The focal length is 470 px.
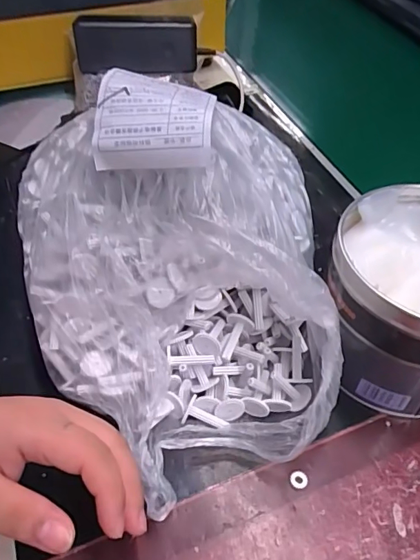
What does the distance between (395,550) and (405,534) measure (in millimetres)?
12

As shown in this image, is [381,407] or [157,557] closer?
[157,557]

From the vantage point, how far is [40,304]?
308 mm

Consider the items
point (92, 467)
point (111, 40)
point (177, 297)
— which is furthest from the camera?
point (111, 40)

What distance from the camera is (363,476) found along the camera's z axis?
0.285 meters

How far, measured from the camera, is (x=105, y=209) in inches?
12.14

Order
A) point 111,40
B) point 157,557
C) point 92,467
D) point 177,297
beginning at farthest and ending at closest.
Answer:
point 111,40 > point 177,297 > point 157,557 > point 92,467

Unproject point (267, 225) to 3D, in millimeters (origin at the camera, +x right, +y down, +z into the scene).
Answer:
(36, -33, 287)

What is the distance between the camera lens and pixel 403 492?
27.9 centimetres

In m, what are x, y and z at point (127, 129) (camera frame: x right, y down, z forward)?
(-0.049, -0.090, 0.286)

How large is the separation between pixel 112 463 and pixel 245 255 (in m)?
0.131

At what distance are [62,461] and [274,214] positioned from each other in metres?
0.183

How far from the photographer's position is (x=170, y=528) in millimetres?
266

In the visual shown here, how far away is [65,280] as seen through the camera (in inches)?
12.40

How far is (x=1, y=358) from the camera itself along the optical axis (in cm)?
34.7

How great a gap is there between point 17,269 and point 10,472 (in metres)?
0.218

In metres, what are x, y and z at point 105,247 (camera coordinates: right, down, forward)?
(-0.065, -0.020, 0.292)

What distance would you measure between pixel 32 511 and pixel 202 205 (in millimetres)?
181

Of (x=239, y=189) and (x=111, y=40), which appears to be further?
(x=111, y=40)

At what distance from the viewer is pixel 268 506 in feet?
0.904

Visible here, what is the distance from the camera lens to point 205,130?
27.7 centimetres

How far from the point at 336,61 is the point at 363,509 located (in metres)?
1.192

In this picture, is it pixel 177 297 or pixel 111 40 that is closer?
pixel 177 297
